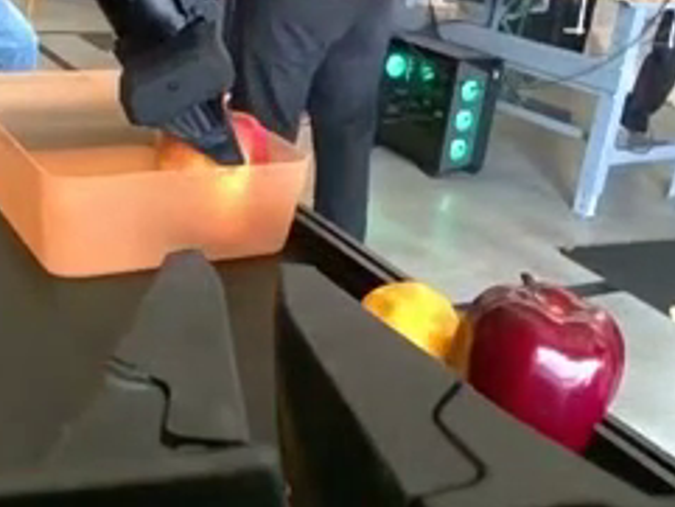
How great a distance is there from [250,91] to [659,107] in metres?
2.551

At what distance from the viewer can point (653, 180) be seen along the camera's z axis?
4094 mm

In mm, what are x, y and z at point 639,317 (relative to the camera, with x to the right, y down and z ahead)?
(841, 173, 2811)

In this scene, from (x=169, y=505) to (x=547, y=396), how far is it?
379 mm

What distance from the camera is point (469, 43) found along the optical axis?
3914mm

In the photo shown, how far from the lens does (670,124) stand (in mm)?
4115

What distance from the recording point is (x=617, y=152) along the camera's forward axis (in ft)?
12.232

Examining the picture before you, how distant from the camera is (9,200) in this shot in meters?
0.583

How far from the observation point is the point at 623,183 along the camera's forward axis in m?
3.996

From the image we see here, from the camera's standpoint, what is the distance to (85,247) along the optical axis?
534 millimetres

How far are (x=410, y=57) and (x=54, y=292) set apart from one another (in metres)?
3.514

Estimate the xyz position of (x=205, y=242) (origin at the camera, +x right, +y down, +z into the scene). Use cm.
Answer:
(-8.6, -0.7, 58.5)

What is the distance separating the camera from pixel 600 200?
3.768m

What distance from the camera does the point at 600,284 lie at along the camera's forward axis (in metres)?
3.003

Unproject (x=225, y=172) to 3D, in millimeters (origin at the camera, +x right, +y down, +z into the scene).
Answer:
(-71, -51, 568)

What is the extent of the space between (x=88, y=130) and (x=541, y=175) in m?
3.332
